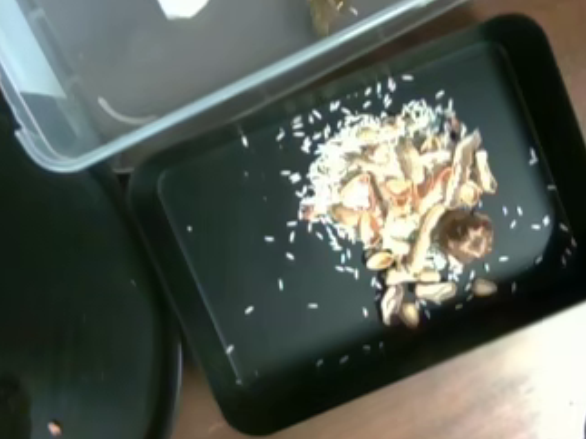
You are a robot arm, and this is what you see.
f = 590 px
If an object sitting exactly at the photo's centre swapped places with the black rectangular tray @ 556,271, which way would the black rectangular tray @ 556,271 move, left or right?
Left

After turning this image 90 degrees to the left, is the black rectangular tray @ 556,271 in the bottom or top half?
Top

